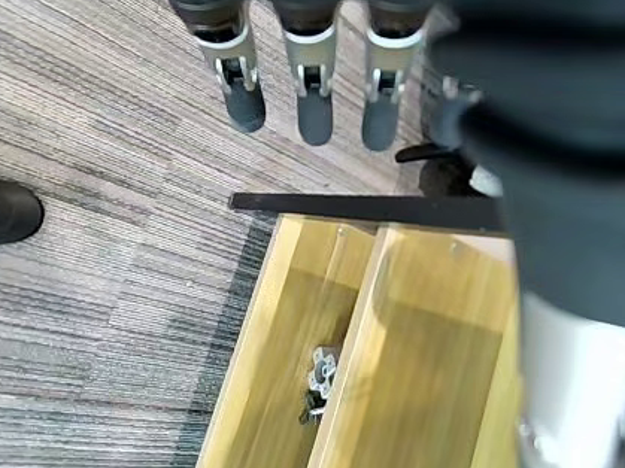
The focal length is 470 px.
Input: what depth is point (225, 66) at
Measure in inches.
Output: Roughly 6.0 inches
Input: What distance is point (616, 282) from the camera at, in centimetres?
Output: Roughly 6.2 centimetres
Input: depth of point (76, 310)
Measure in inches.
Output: Roughly 21.5 inches
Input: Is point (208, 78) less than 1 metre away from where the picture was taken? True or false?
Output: True
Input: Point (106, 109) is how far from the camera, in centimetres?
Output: Roughly 53.7 centimetres
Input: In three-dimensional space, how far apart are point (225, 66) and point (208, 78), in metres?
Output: Roughly 0.458 metres
